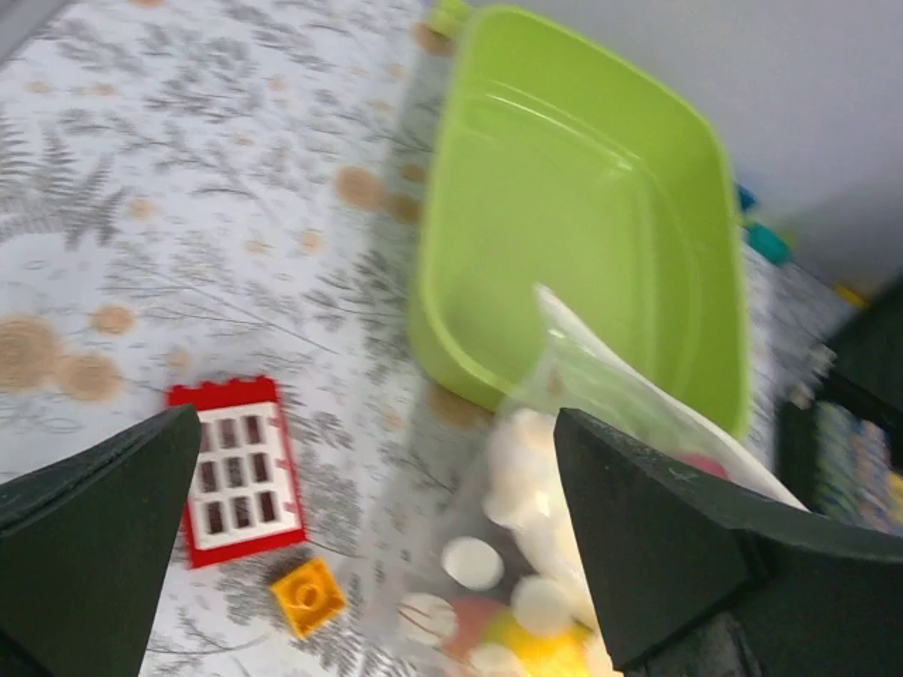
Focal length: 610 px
Relative to the gripper, the orange block at column 308, row 593 is on the left.
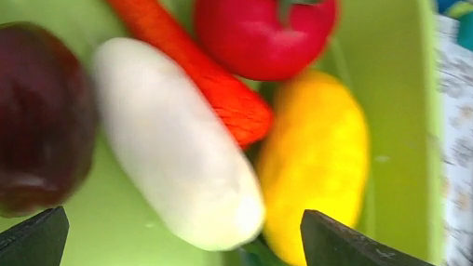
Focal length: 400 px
Relative to the gripper, the orange-red carrot is on the right.
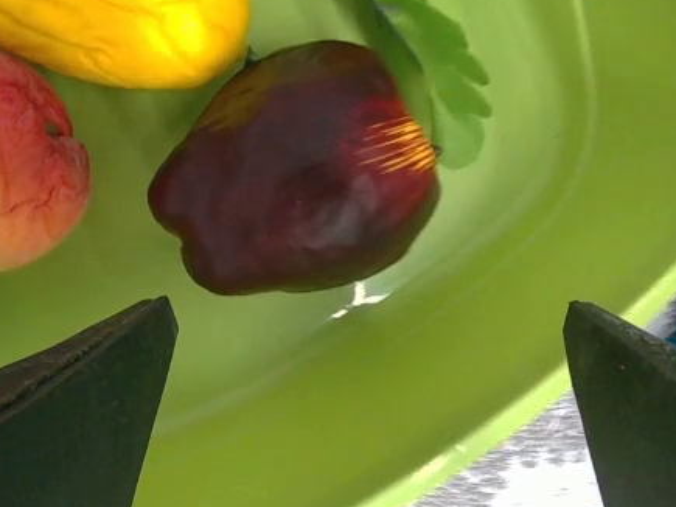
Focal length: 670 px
Relative to the gripper, the dark maroon apple is on the left.
